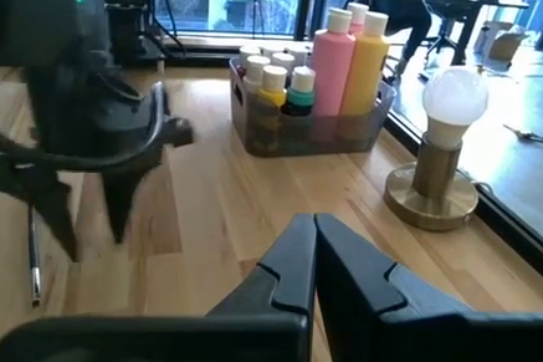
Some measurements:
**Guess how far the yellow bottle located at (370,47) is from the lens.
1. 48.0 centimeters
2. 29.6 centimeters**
1.

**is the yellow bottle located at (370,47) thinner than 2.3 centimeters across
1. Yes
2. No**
2.

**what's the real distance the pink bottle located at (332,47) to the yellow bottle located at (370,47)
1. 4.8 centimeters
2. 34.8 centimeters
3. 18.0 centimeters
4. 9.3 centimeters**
1.

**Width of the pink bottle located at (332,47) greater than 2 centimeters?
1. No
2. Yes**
2.

